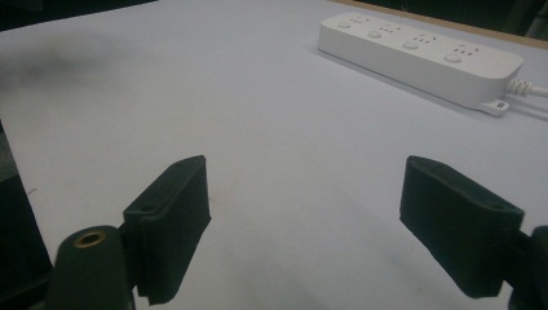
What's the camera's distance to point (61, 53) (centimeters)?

About 35.3 cm from the camera.

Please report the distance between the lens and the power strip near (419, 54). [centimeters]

26.1 cm.

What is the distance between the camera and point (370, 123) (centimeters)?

Looks like 23.7 cm.

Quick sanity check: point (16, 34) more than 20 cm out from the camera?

Yes

